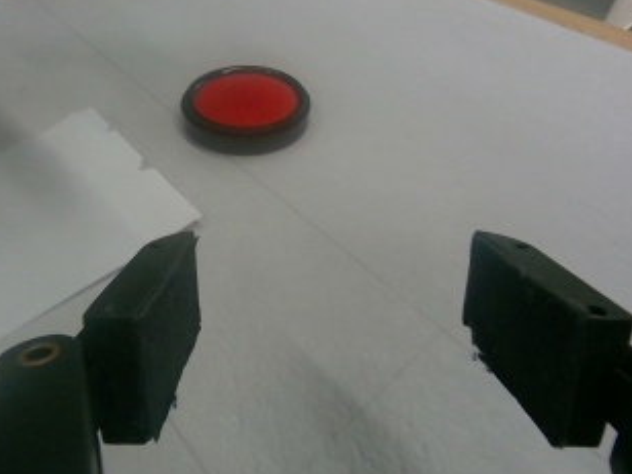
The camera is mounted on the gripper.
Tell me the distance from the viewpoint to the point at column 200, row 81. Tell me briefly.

About 25 centimeters.

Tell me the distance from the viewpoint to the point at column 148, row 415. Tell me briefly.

About 7 centimeters.

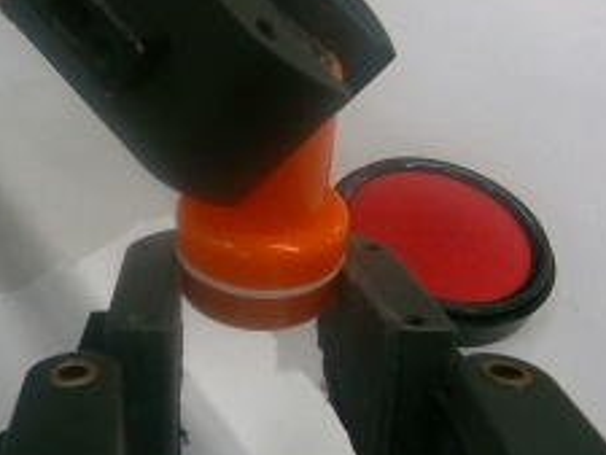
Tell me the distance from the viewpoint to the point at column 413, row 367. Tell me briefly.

About 7 centimeters.

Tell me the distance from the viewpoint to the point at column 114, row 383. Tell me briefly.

About 6 centimeters.

